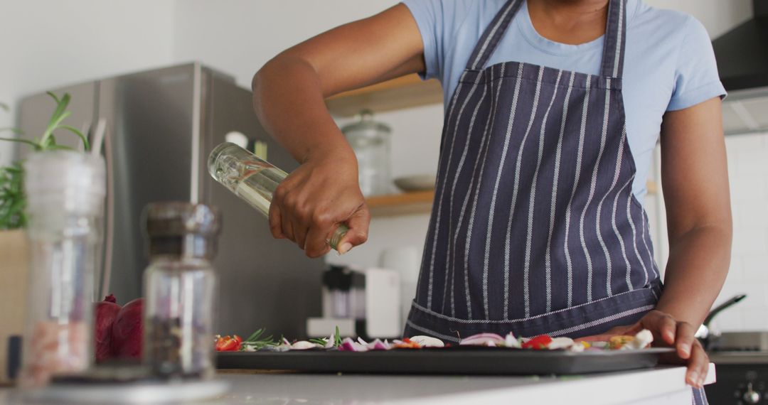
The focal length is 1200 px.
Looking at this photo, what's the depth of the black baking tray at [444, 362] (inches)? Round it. 43
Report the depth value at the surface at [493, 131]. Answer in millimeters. 1736
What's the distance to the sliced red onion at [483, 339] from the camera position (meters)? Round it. 1.28
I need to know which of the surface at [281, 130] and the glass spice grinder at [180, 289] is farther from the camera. surface at [281, 130]
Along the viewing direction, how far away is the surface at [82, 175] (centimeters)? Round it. 87
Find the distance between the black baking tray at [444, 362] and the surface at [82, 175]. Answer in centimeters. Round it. 39
